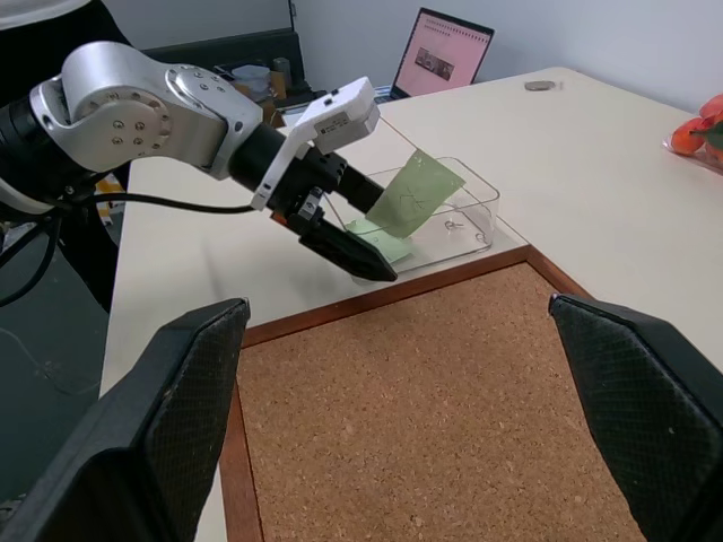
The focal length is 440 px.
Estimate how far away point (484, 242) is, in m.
0.415
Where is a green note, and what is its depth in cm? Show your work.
Location: (425, 183)
Edges: (392, 181), (433, 214)
Size in pixels = √((433 - 392)² + (214 - 181)²) = 53 px
True size ≈ 4.2 cm
Distance from the camera = focal length × true size / size in pixels = 440 × 4.2 / 53 = 34.9 cm
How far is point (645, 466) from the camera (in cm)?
6.9
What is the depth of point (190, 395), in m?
0.068
